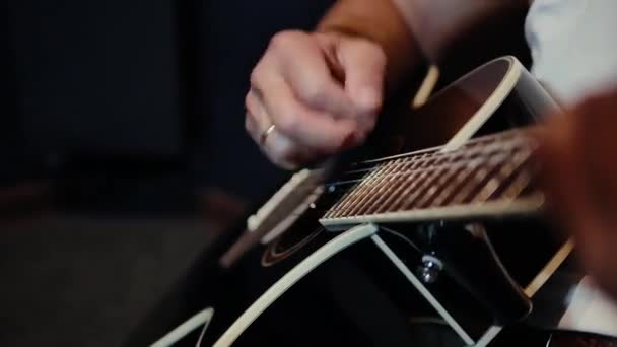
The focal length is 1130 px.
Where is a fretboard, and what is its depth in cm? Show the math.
Position in the image: (440, 183)
Opposite edges: (323, 217), (530, 164)
Apparent size = sqrt((530 - 323)^2 + (217 - 164)^2) = 214 px
Physical size: about 19.0 cm
Depth = focal length * physical size / apparent size = 1130 * 19.0 / 214 = 100.3 cm
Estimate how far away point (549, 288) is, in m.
1.193
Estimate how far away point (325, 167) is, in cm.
145.4
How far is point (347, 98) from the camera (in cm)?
130.9
